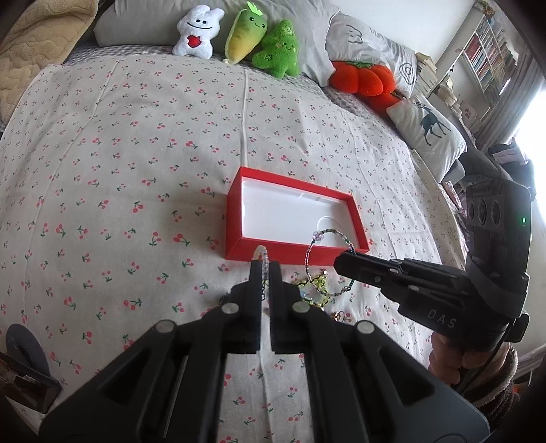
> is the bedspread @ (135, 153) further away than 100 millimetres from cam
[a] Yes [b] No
[a]
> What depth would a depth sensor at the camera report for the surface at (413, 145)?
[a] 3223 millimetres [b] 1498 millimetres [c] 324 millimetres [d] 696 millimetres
[d]
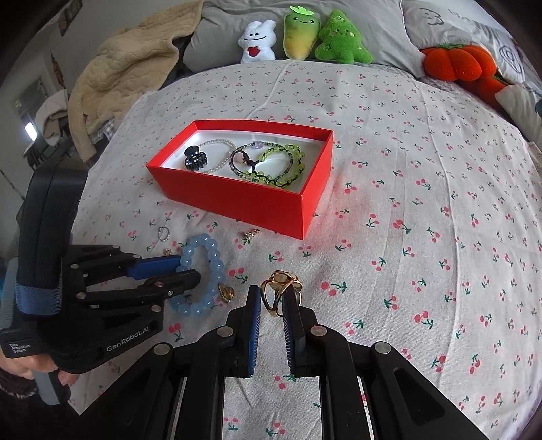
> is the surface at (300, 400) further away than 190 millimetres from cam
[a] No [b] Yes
[a]
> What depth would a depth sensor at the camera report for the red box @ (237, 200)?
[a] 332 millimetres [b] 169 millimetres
[b]
